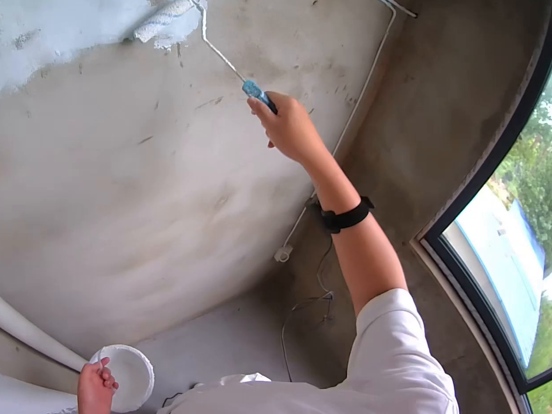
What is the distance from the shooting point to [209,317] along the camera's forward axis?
1.449 m

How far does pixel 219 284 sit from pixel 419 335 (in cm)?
109.2

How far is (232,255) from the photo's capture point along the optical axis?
1.155 meters

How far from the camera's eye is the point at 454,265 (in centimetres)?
89.1

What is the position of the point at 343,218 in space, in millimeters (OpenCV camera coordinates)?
(100, 16, 393)

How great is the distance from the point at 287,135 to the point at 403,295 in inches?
11.17

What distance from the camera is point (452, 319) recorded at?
0.839 m

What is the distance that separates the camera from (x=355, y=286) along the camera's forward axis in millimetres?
402

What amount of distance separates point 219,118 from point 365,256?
0.410 m

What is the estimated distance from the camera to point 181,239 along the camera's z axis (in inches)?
32.73

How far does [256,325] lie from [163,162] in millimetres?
1317

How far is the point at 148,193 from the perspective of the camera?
0.606m

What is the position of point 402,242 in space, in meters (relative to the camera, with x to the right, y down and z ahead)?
(0.517, 0.130, 1.010)

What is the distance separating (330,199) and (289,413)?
282 mm

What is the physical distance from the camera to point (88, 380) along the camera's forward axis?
0.316 metres

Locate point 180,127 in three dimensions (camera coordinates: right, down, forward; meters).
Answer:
(-0.194, -0.170, 0.529)

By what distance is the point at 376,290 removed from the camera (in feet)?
1.263

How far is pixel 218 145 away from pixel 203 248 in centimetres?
47.0
